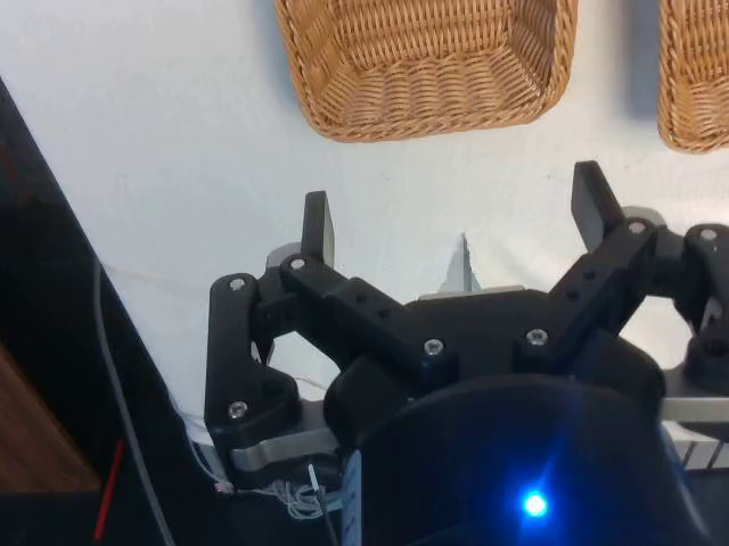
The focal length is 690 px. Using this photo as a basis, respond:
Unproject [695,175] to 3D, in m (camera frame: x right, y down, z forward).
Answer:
(0.300, -0.100, 0.638)

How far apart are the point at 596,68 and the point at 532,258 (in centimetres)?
21.2

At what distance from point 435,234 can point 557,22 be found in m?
0.261

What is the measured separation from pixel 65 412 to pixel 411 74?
1.299 m

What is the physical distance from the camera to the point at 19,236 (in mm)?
1519

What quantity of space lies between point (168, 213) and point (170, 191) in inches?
1.09

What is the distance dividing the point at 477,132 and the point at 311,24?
18.2 cm

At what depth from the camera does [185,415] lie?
3.040 feet

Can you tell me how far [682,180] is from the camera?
25.25 inches

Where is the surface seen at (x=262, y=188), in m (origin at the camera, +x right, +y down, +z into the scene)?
(-0.098, -0.091, 0.649)

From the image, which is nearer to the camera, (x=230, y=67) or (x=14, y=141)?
(x=230, y=67)

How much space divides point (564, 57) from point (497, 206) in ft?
0.652

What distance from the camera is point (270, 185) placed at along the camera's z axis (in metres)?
0.648

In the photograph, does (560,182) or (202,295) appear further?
(202,295)

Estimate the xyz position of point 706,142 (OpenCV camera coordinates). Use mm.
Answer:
(260, -109, 536)

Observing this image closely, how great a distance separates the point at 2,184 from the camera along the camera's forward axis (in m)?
1.526

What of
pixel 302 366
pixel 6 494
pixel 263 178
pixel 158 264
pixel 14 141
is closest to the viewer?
pixel 263 178

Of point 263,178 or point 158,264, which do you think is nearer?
point 263,178

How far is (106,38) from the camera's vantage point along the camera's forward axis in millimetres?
545

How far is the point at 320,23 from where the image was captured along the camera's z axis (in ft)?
1.666

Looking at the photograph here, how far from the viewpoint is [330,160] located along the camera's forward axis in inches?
24.68

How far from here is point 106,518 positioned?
119.2 cm

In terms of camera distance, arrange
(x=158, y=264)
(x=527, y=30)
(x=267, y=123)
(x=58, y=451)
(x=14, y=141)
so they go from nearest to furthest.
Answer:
(x=527, y=30) < (x=267, y=123) < (x=158, y=264) < (x=58, y=451) < (x=14, y=141)
